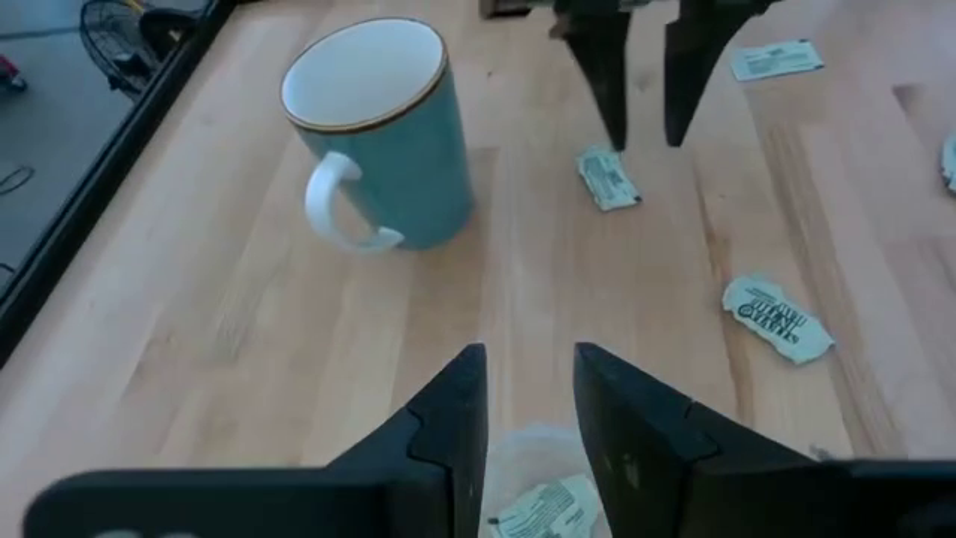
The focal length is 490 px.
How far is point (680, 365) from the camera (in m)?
0.261
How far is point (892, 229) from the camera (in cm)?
28.0
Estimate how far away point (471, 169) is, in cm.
37.0
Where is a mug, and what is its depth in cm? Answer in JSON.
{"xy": [381, 136], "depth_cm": 24.2}
